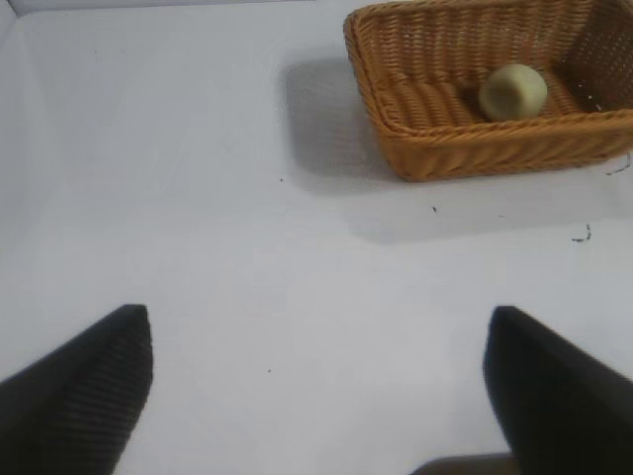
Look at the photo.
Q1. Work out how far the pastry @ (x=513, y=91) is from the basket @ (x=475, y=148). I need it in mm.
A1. 93

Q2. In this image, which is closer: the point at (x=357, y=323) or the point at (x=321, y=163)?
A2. point at (x=357, y=323)

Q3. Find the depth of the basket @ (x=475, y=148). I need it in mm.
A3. 380

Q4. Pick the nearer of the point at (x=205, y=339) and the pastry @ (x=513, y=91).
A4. point at (x=205, y=339)

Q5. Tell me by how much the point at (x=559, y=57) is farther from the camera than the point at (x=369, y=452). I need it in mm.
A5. 210

